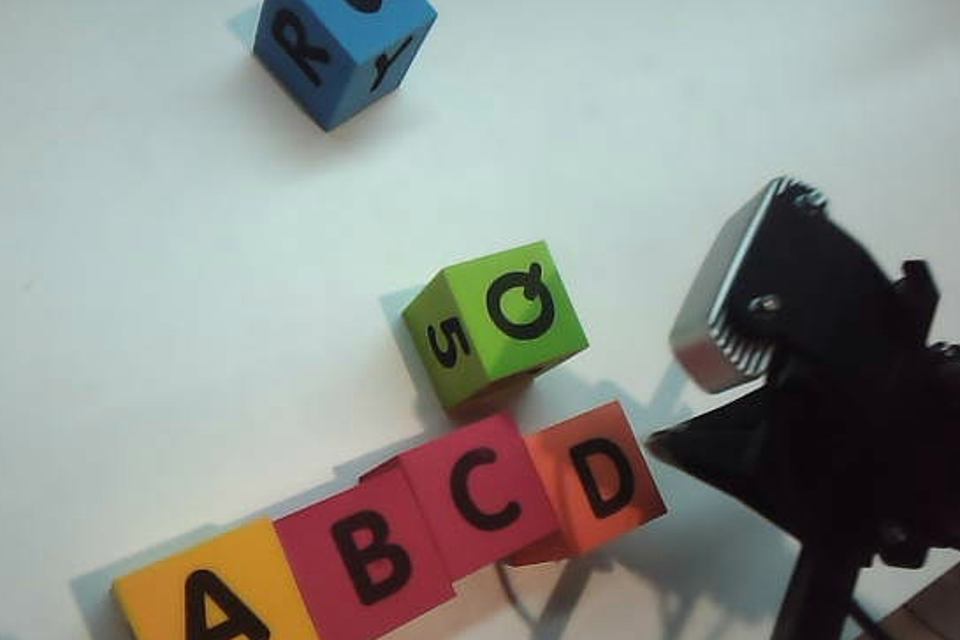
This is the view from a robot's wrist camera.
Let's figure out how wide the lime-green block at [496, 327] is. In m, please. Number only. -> 0.049
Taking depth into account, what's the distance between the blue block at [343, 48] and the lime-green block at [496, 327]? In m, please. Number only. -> 0.128
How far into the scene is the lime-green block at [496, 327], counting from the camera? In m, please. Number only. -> 0.318
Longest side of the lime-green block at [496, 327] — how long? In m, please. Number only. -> 0.070
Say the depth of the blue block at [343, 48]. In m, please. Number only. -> 0.322
